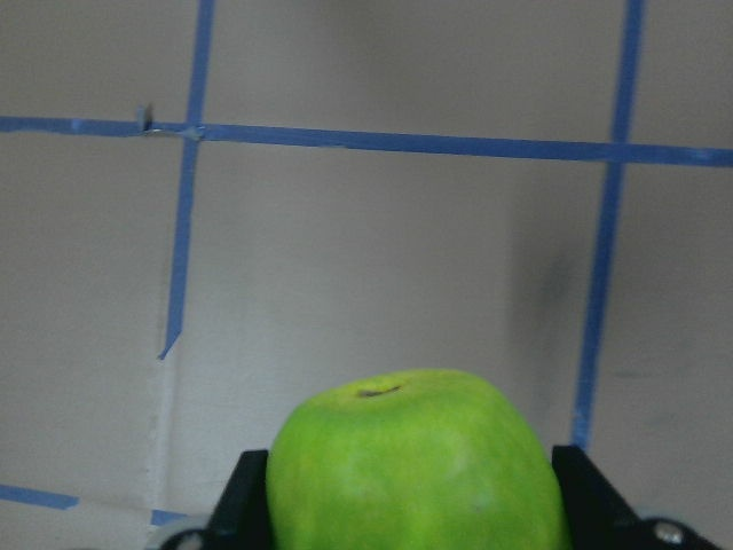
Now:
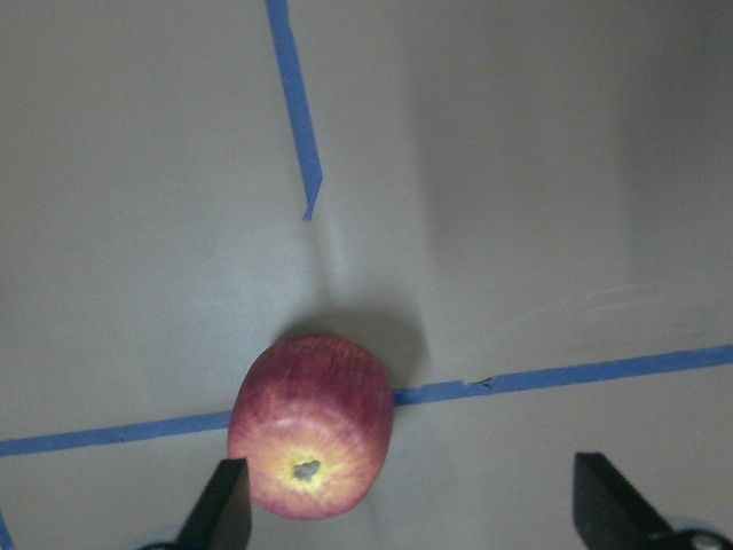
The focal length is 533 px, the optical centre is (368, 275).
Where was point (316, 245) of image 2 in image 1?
[162, 380]
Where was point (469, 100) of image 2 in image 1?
[299, 307]
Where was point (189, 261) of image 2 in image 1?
[65, 363]
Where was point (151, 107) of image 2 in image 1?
[74, 242]
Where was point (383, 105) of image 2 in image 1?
[238, 292]
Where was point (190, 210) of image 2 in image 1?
[78, 325]
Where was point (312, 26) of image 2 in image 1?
[203, 223]
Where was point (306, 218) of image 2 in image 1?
[160, 358]
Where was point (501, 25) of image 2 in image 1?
[333, 262]
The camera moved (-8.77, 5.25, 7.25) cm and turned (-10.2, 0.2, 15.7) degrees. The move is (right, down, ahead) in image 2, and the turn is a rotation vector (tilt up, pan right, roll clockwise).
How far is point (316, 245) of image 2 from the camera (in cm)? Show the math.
Match in image 1: (162, 380)
Lens distortion: small
Without the rotation = (162, 380) rotated by (10.2, -0.2, -15.7) degrees = (188, 335)
Shift in x = 188 - 316 = -128 px
Pixels from centre = 188 - 368 = -180 px
Depth = (focal length * move right - pixels from centre * move ahead) / shift = (533 * (-8.77) - (-180) * 7.25) / (-128) = (-4674.41 - (-1305)) / (-128) = -3369.41 / (-128) = 26.3 cm
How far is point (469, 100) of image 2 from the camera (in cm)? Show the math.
Match in image 1: (299, 307)
Lens distortion: small
Without the rotation = (299, 307) rotated by (10.2, -0.2, -15.7) degrees = (295, 231)
Shift in x = 295 - 469 = -174 px
Pixels from centre = 295 - 368 = -73 px
Depth = (focal length * move right - pixels from centre * move ahead) / shift = (533 * (-8.77) - (-73) * 7.25) / (-174) = (-4674.41 - (-529.25)) / (-174) = -4145.16 / (-174) = 23.8 cm
